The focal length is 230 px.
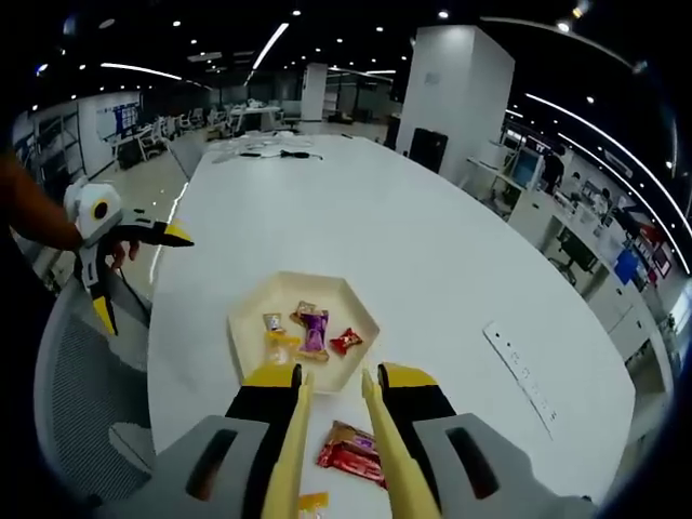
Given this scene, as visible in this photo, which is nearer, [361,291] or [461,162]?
[361,291]

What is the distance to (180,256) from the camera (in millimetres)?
414

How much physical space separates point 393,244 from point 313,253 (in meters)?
0.194

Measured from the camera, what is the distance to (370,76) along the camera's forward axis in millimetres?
4684

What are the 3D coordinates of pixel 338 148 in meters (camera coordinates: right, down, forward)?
(-0.017, -0.679, 1.210)

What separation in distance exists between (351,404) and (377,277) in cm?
25.3

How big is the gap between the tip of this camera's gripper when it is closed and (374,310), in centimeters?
26.0

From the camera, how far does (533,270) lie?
1.811ft

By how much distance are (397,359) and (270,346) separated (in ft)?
0.609

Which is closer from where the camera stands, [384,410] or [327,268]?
[384,410]

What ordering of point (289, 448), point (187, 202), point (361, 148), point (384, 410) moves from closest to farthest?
point (289, 448) → point (384, 410) → point (187, 202) → point (361, 148)

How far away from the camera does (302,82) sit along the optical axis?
15.390 ft

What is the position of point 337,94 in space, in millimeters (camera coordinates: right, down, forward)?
(-109, -4690, 5001)

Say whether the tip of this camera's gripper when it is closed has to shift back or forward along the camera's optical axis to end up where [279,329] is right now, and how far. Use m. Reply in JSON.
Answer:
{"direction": "forward", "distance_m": 0.189}

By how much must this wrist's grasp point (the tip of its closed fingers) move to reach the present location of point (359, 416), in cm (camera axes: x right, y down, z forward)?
(1.1, 13.9, 11.9)

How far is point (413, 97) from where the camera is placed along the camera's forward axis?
2317 mm

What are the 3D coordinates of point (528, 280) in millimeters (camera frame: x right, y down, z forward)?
(548, 45, 507)

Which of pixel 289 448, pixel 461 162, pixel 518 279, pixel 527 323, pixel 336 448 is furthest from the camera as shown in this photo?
pixel 461 162

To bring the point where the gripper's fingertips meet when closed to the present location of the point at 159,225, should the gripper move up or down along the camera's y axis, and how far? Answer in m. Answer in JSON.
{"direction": "up", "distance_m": 0.111}

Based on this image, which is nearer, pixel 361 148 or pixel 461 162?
pixel 361 148

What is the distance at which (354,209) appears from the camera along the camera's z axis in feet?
2.113

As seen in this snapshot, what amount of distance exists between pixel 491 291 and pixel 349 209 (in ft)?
1.443

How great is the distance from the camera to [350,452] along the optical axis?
0.199 metres

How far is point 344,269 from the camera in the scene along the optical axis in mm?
451

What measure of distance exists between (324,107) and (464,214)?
6121 mm

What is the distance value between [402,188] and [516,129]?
5.601 m

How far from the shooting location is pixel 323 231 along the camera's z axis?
1.771ft
